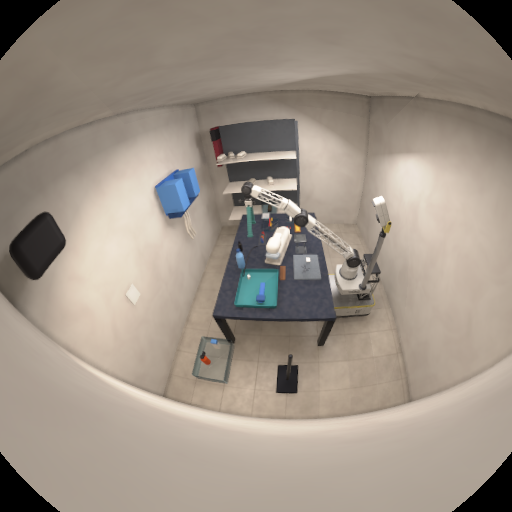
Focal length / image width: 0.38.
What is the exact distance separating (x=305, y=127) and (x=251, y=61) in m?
2.15

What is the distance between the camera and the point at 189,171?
194.5cm

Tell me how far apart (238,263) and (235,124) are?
204.9cm

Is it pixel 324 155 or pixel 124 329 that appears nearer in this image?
pixel 124 329

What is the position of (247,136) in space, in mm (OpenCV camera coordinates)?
(-126, -1766, 2498)

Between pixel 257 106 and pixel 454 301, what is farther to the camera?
pixel 257 106

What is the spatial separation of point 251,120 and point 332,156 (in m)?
1.41

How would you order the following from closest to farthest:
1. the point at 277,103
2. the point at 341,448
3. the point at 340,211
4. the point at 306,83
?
the point at 341,448
the point at 306,83
the point at 277,103
the point at 340,211

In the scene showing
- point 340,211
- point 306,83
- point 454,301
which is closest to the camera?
point 454,301

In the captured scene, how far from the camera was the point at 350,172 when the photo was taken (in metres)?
2.84

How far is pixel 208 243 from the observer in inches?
127.65

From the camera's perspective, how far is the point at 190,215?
258.4 cm

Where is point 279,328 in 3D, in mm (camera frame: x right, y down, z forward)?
(279, 860, 2185)

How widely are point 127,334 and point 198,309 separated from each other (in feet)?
4.02

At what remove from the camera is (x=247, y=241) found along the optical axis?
7.552 ft

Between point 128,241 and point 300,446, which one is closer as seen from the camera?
point 300,446

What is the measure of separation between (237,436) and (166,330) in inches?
83.53

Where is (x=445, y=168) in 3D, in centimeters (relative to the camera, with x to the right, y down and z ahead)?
(160.2, -73.9, 95.6)

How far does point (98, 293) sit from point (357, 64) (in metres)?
2.24

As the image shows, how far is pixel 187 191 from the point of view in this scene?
2.10m

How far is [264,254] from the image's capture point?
6.887 feet

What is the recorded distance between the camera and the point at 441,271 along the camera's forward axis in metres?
1.16

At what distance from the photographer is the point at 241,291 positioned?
175.7 cm
